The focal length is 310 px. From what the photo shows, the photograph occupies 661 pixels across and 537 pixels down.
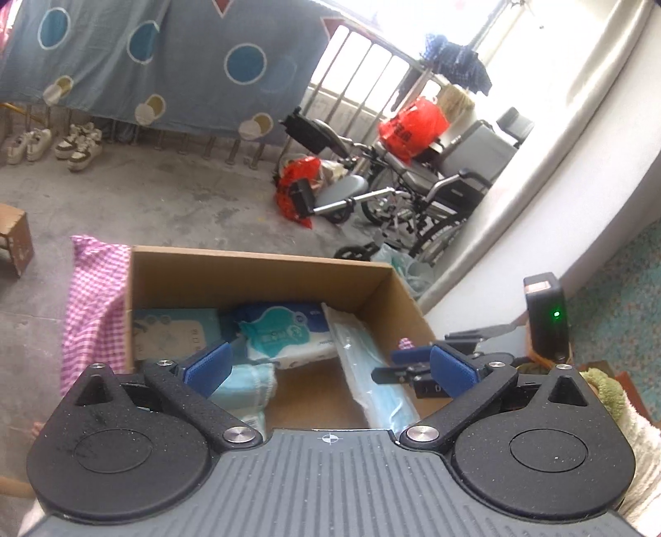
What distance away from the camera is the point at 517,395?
0.249 feet

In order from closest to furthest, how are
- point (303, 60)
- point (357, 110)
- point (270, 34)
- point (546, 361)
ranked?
1. point (546, 361)
2. point (270, 34)
3. point (303, 60)
4. point (357, 110)

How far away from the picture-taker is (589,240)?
2.305ft

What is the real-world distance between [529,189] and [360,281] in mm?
816

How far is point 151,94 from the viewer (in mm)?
1109

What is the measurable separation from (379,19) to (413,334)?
1.791m

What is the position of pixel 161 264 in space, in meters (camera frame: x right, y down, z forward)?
(-0.173, -0.008, 0.283)

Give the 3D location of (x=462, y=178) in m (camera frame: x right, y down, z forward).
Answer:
(0.525, -0.375, 1.132)

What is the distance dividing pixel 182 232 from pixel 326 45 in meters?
1.107

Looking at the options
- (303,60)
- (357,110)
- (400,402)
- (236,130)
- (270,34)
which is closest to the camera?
(400,402)

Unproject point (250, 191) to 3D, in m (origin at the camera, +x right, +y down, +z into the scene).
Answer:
(-0.405, -0.407, 1.498)

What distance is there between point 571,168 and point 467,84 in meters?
0.732

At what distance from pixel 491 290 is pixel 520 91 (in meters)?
1.295

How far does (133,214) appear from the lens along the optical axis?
1.018 m

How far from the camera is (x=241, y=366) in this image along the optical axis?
0.312 metres

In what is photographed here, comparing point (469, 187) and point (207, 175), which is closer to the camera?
point (469, 187)

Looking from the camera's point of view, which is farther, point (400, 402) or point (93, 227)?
point (93, 227)

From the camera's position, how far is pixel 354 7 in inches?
49.00

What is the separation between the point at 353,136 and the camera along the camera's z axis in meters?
1.725

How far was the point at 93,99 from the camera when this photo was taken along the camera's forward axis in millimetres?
973

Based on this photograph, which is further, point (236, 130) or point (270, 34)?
point (236, 130)

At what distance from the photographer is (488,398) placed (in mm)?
69

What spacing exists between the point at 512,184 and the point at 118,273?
1150mm
